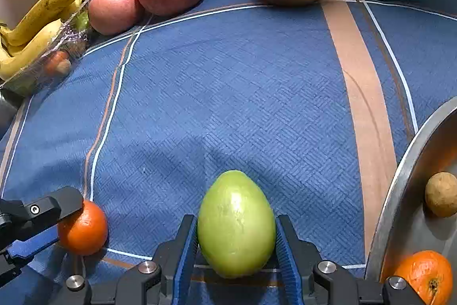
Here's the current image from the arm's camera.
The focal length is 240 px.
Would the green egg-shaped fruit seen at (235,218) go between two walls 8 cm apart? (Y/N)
Y
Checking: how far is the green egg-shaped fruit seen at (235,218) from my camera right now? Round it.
4 in.
